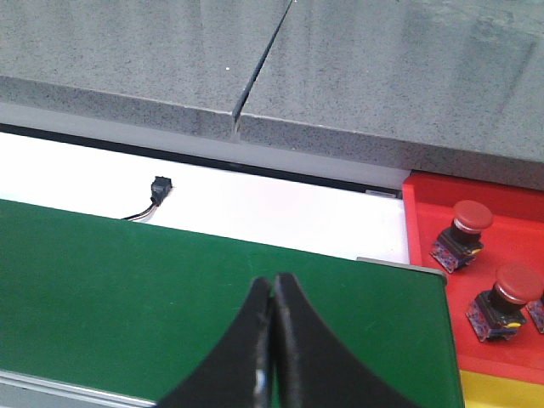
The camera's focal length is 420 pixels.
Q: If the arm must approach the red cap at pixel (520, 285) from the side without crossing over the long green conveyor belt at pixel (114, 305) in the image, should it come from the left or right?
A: right
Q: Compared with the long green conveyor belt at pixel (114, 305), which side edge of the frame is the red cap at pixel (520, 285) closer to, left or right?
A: right
